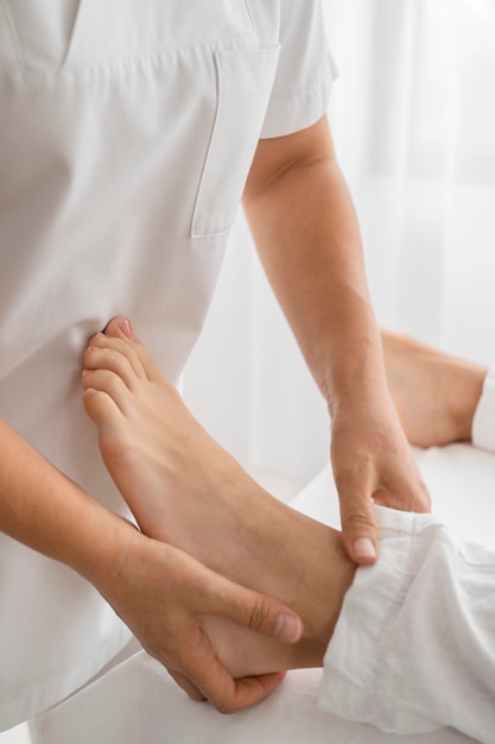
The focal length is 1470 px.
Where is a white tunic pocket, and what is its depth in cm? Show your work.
Position in the image: (234, 136)
Opposite edges: (208, 235), (253, 50)
Size in the image = √((253 − 208)² + (235 − 50)²) = 190 px
Physical size ≈ 14.0 cm
Depth = focal length × physical size / size in the image = 1470 × 14.0 / 190 = 108.3 cm
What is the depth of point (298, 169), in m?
1.265
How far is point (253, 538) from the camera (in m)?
1.103
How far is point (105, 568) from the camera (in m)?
0.968
